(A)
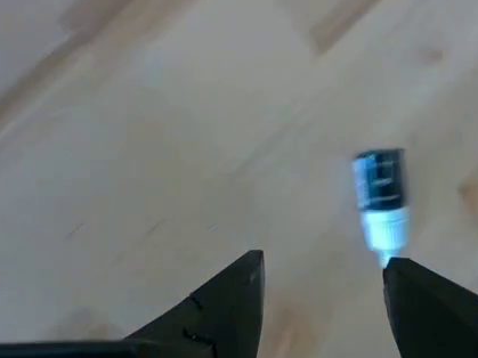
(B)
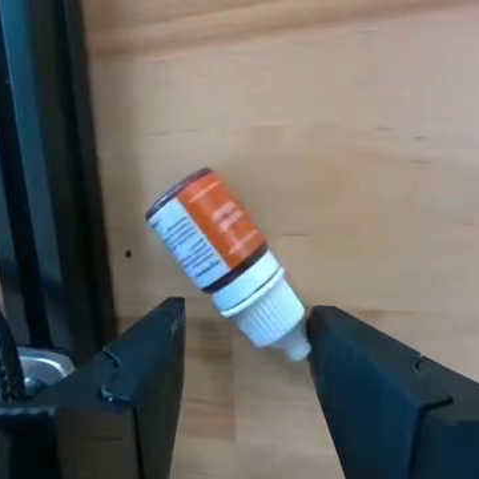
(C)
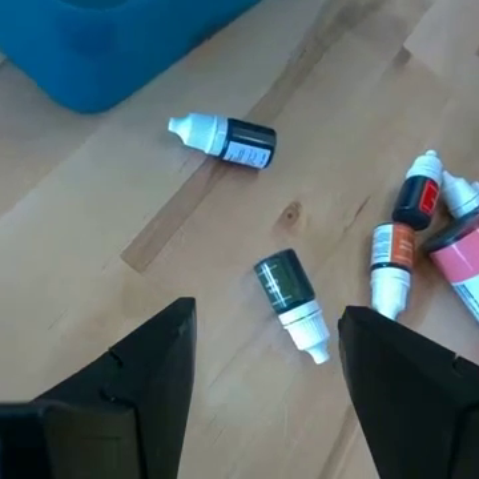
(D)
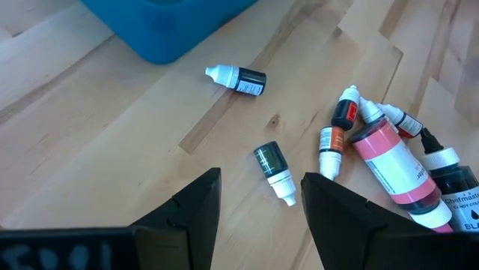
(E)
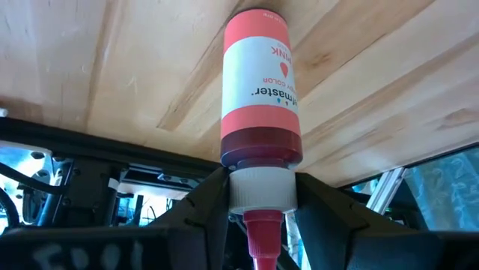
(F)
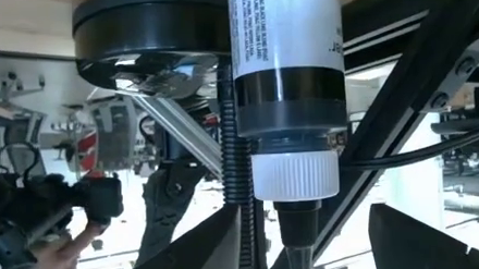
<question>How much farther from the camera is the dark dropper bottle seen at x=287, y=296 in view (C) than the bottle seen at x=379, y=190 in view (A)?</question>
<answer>0.032 meters</answer>
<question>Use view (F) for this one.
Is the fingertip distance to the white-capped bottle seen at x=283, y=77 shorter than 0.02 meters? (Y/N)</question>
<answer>N</answer>
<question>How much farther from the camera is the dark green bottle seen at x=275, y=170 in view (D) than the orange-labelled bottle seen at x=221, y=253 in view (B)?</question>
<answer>0.084 meters</answer>
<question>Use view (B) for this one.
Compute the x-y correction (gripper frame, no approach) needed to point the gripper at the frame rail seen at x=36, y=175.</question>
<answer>left: 0.053 meters / up: 0.035 meters</answer>
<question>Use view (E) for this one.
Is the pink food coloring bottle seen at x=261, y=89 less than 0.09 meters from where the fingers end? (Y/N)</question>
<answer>Y</answer>
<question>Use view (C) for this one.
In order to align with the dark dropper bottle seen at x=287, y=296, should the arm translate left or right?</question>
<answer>right</answer>
